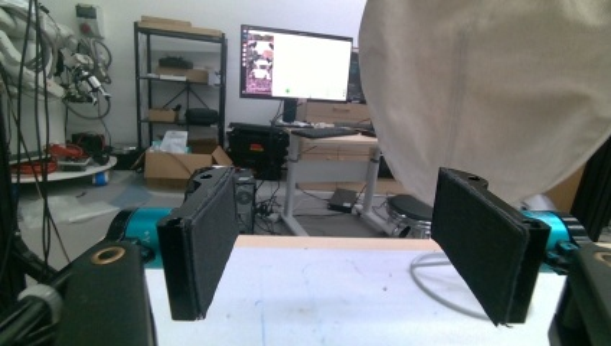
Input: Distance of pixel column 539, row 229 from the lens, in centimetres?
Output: The camera is 7 cm from pixel column 539, row 229.
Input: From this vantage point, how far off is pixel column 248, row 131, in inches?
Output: About 108 in.
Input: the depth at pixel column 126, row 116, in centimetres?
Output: Close to 282 cm.
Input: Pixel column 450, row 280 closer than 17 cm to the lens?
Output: nope
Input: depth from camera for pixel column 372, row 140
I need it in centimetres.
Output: Close to 159 cm.
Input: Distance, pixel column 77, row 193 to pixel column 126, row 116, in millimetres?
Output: About 961 mm apart.
